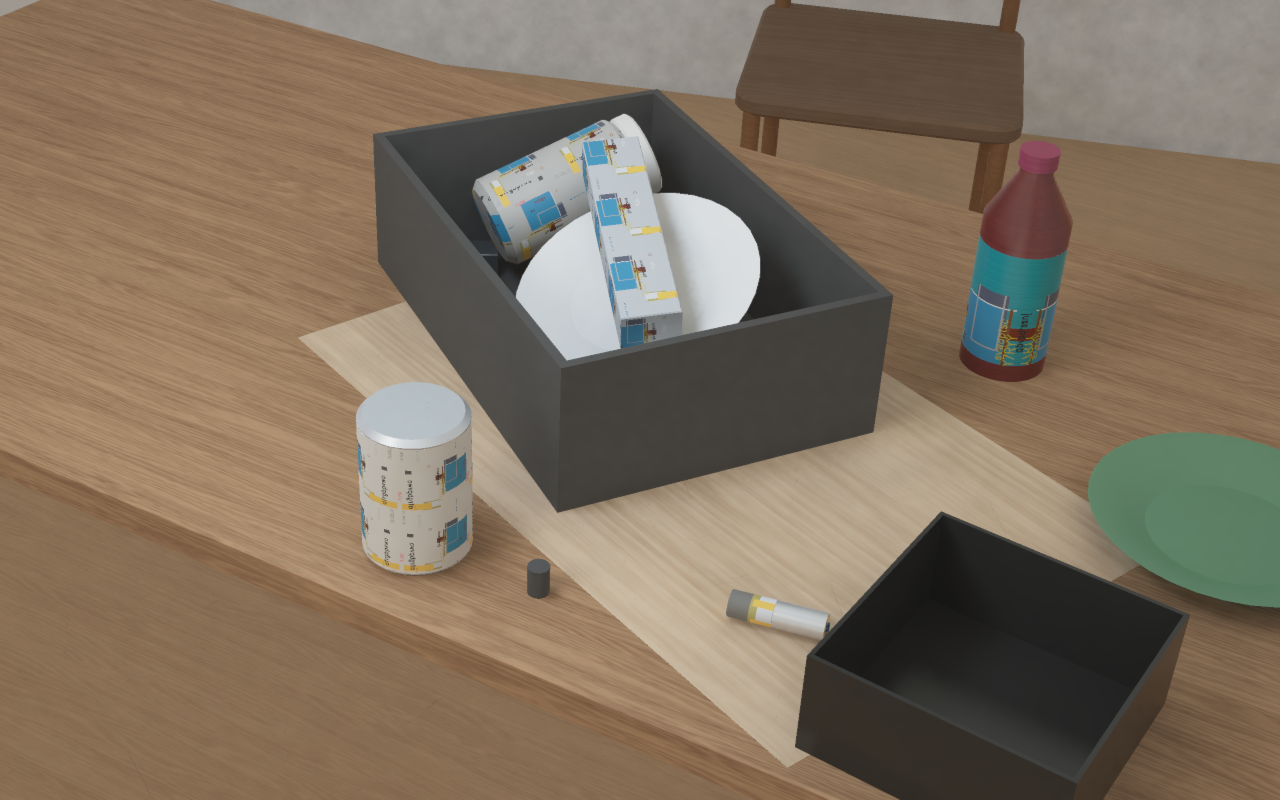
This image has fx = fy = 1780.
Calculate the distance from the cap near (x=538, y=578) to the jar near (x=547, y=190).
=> 0.40m.
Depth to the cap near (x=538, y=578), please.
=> 1.16m.
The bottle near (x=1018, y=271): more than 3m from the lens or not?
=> No.
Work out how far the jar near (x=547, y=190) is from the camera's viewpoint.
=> 1.44m.
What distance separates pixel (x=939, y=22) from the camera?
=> 3.01m.
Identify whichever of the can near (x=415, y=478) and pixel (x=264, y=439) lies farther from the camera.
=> Pixel (x=264, y=439).
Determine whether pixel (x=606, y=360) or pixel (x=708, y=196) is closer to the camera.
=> Pixel (x=606, y=360).
